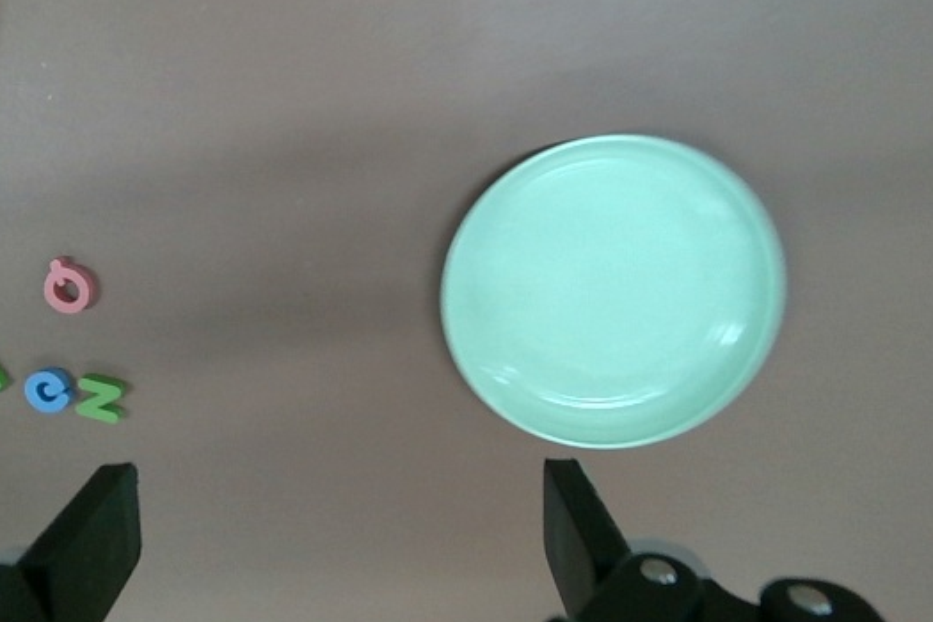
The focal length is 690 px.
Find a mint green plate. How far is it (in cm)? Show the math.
Location: (614, 283)
Edge pixels: (441, 291), (784, 291)
Apparent span = 784 − 441 = 343 px
Real span ≈ 20.2 cm
Depth = focal length × real span / apparent span = 690 × 20.2 / 343 = 40.6 cm
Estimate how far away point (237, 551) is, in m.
0.51
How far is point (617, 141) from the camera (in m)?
0.39
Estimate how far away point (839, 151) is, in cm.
40.4
